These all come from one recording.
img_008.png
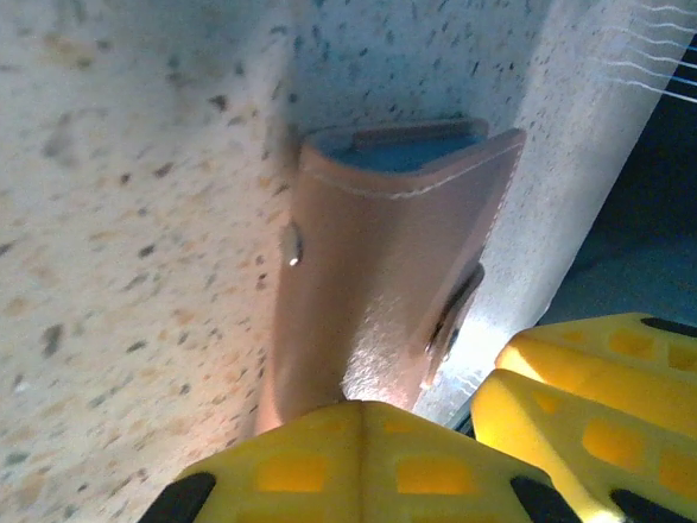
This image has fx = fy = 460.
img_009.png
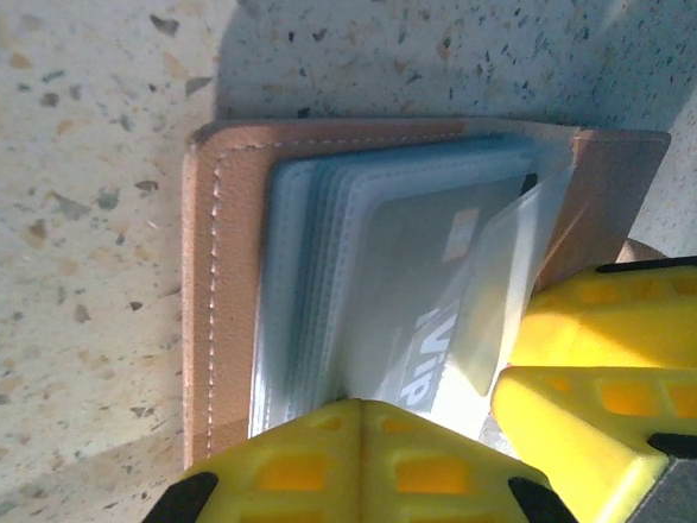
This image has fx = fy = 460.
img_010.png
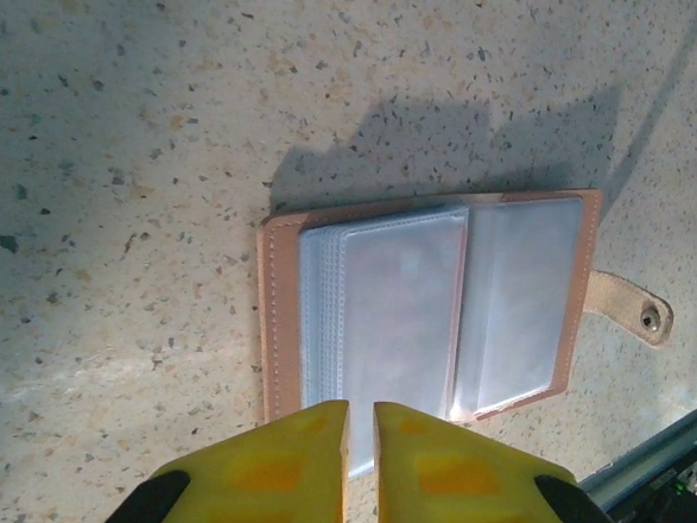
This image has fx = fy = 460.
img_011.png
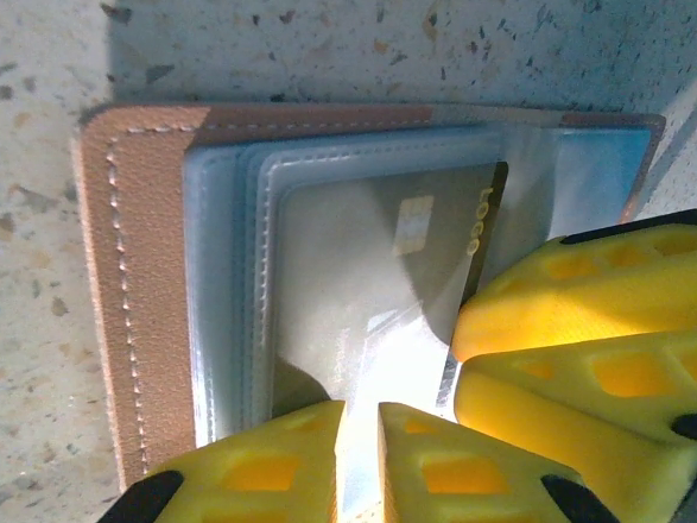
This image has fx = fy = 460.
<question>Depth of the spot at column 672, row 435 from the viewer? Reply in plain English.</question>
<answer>Somewhere near 6.3 centimeters.</answer>
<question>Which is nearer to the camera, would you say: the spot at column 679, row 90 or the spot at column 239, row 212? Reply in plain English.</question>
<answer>It looks like the spot at column 239, row 212 is nearer.</answer>
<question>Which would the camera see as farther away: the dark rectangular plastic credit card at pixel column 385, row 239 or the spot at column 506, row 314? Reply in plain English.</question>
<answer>It's the spot at column 506, row 314.</answer>
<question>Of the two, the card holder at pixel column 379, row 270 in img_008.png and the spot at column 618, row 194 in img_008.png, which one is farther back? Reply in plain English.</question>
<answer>The spot at column 618, row 194 in img_008.png lies farther out.</answer>
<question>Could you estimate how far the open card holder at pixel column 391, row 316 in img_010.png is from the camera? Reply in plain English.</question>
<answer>I'd say 15.6 centimeters.</answer>
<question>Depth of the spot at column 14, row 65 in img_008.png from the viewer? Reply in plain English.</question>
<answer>Looks like 4.1 centimeters.</answer>
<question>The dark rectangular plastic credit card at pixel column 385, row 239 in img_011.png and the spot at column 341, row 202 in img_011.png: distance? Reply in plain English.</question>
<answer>Looks like 1.3 centimeters.</answer>
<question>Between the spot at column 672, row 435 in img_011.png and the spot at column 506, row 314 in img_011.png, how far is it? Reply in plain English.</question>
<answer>I get 4.3 centimeters.</answer>
